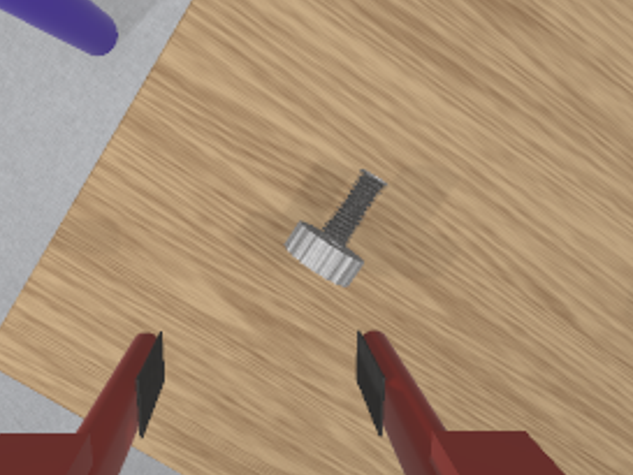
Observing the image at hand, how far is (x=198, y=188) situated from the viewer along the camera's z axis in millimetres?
280

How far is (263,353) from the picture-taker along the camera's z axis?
313 mm

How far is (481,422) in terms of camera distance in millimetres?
349

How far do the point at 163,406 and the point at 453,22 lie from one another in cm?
32.7

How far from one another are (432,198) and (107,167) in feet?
0.71

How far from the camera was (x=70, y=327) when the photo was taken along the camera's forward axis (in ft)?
0.95

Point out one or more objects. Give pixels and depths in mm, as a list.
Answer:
- bolt (337, 235): 269 mm

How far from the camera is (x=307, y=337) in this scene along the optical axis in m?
0.32

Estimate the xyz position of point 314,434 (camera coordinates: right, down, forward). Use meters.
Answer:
(-0.006, 0.149, 0.333)

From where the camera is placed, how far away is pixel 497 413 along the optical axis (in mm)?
349

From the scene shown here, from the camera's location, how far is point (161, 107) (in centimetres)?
26.5

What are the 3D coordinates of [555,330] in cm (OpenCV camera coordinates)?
(16.5, 6.6, 33.9)

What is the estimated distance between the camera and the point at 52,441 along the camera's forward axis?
0.09 m
